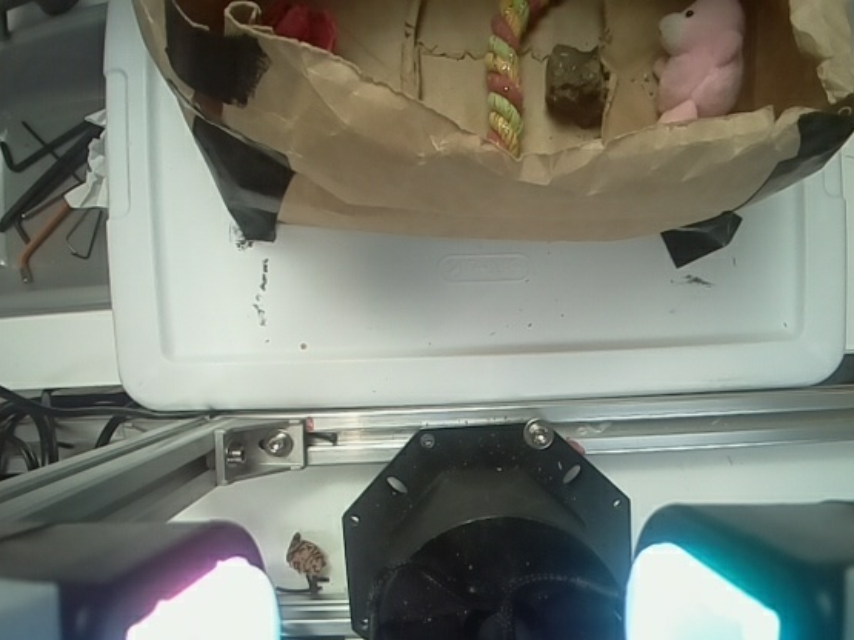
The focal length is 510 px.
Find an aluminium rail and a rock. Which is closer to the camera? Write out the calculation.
Aluminium rail: at (376, 437), depth ~ 30.0 cm
Rock: at (577, 82), depth ~ 26.1 cm
Depths: 26.1 < 30.0
Closer: rock
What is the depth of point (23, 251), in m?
0.342
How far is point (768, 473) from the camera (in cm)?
29.7
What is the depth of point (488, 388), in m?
0.294
